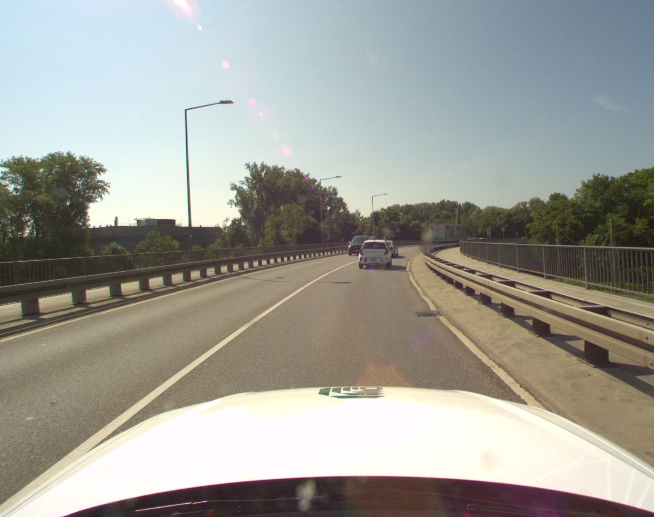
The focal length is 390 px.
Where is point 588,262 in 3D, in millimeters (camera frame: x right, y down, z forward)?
(6110, 84, 8899)

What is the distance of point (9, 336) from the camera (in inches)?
262

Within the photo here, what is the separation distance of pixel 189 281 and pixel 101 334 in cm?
782

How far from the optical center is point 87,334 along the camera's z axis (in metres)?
6.83

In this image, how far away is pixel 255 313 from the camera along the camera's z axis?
26.8 ft

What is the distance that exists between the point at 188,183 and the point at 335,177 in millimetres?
26163

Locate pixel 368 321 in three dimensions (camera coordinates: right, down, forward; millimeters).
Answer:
(774, 1122, 7181)

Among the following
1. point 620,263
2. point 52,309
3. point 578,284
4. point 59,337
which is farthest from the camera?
point 578,284

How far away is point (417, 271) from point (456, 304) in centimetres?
895

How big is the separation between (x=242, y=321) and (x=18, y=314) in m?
4.64

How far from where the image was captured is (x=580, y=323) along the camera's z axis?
3.92 meters

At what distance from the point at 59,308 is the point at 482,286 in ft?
29.2

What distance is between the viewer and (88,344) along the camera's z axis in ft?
20.2

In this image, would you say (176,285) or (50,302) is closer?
(50,302)

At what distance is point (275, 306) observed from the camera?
29.8 feet

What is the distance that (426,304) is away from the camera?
8.84 m

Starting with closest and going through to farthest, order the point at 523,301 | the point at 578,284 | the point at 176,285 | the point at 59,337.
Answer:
the point at 523,301 < the point at 59,337 < the point at 578,284 < the point at 176,285

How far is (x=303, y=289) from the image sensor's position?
1214cm

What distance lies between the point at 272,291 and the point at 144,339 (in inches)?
223

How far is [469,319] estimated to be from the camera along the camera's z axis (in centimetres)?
680

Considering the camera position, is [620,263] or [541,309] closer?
[541,309]

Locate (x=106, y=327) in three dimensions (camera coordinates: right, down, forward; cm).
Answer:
(-388, 119, 725)

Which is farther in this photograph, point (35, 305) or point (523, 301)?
point (35, 305)
